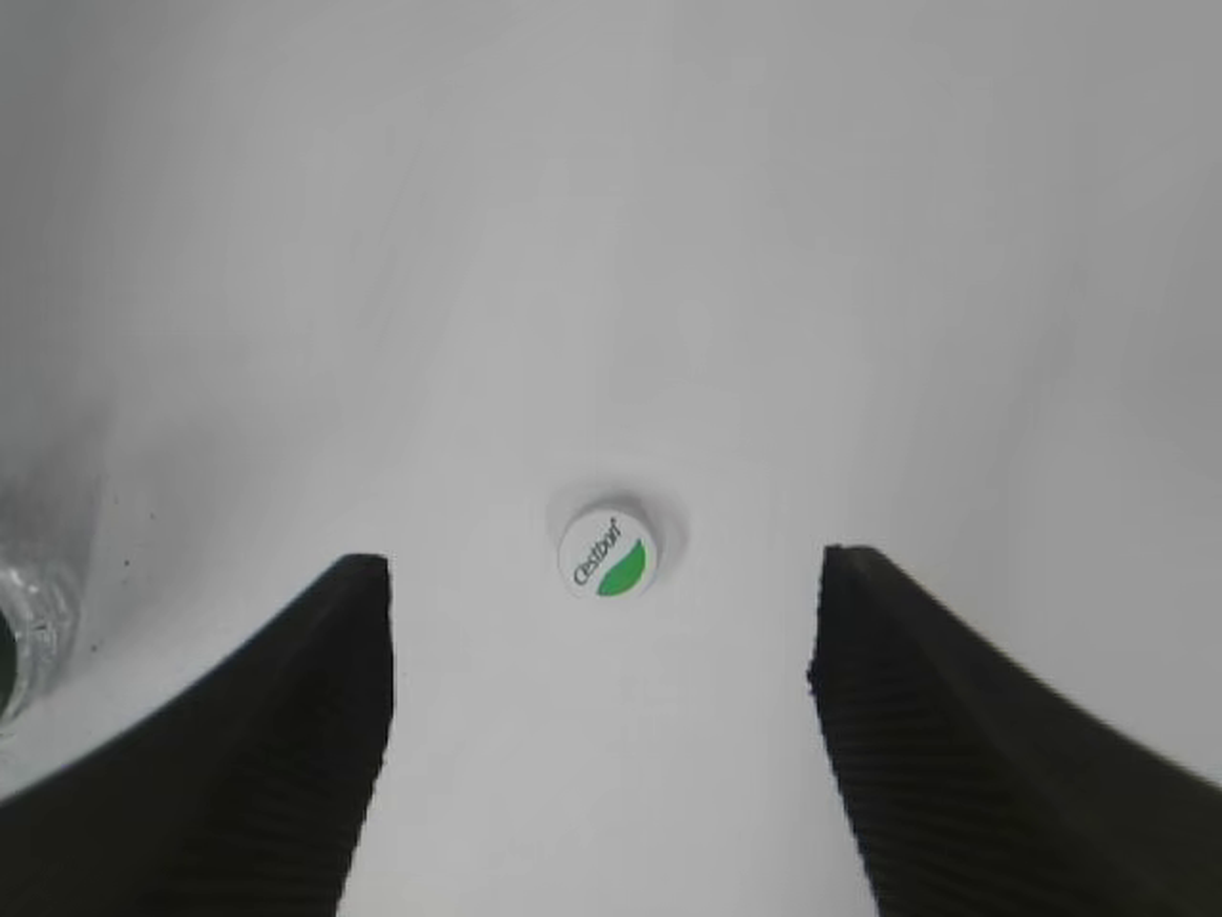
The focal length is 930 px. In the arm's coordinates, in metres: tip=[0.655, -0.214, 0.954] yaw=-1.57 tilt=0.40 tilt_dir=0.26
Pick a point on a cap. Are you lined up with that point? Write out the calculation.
Cap: pixel (608, 551)
Spot straight below the gripper: (656, 476)
Gap right in the image ~ -0.016 m
Gap up in the image ~ -0.024 m
Image right, in the arm's axes = (cos(yaw), sin(yaw)) = (cos(-1.57), sin(-1.57)) = (0.001, -1.000)
Image up, in the arm's axes = (-sin(yaw), cos(yaw)) = (1.000, 0.001)
Move = gap right * image right + gap up * image up = -0.016 * (0.001, -1.000) + (-0.024) * (1.000, 0.001) = (-0.024, 0.016) m
Target = tip + move = (0.655, -0.214) + (-0.024, 0.016) = (0.631, -0.198) m
Length of the move = sqrt((-0.024)**2 + 0.016**2) = 0.029 m
Lined up (within 0.02 m)? 0.029 >= 0.02, so no
